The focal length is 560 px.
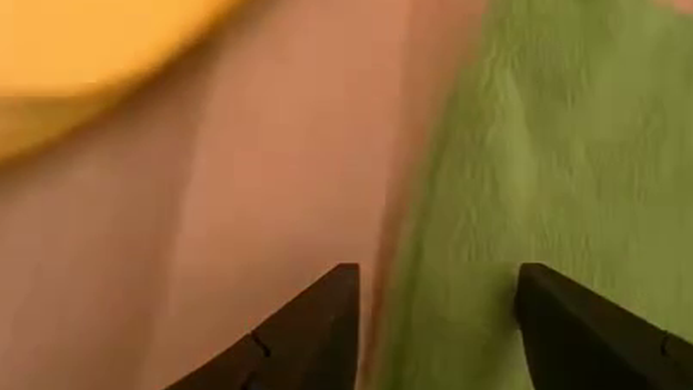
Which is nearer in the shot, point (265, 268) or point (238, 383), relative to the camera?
point (238, 383)

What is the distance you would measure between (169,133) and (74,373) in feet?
0.162

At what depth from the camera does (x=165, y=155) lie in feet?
0.391

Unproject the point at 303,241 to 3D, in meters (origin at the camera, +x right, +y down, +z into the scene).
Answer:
(-0.009, 0.010, 0.119)

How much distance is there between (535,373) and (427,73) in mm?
70

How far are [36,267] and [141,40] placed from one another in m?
0.048

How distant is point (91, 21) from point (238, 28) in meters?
0.029

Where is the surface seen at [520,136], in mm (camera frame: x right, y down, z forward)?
(38, -13, 119)

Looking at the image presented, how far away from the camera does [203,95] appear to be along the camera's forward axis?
0.122 metres

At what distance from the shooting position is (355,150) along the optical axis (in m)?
0.124

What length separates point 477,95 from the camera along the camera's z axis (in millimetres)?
121

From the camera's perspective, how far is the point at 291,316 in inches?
3.20

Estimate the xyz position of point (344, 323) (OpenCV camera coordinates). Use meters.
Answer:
(0.000, 0.020, 0.087)

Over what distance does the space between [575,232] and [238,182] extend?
0.237 feet

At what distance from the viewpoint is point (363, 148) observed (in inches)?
4.88

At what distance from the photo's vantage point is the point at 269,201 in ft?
0.392

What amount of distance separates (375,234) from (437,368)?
30 millimetres

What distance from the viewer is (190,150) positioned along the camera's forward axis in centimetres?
12.0

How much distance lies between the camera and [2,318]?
110mm

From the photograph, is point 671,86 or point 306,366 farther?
point 671,86
